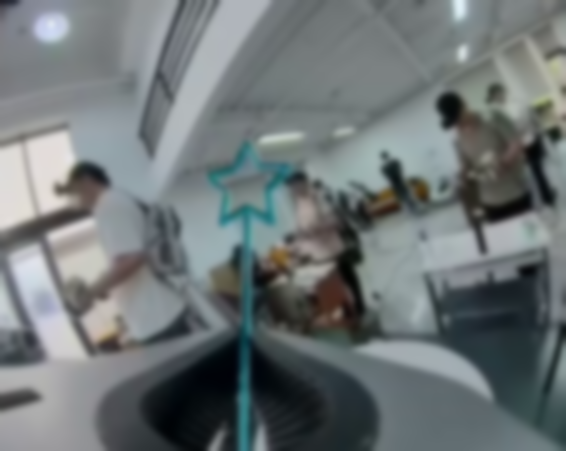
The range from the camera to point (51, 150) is 278 cm.
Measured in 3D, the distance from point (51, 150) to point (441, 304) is 595 cm.
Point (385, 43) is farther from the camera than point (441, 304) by 125 cm.
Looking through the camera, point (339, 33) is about 205 cm away.
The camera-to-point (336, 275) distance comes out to 211 cm.
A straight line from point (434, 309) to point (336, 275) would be 96 cm long.
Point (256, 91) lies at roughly 260 cm from the camera.
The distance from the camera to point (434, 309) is 126 cm.
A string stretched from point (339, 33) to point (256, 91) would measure 122 cm.
